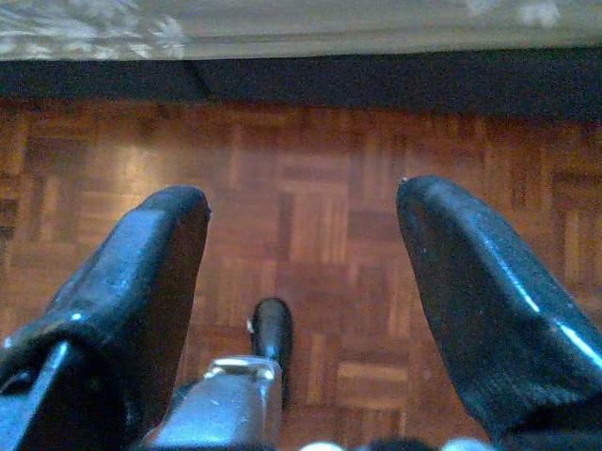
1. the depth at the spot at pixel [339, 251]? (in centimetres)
68.6 centimetres
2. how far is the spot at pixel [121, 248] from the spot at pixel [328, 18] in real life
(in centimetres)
47.6 centimetres
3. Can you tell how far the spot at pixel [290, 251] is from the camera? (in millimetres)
691 millimetres
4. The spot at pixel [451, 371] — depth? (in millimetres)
75 millimetres
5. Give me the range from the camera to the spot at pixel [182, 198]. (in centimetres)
8.6 centimetres
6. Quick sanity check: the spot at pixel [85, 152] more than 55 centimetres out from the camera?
yes
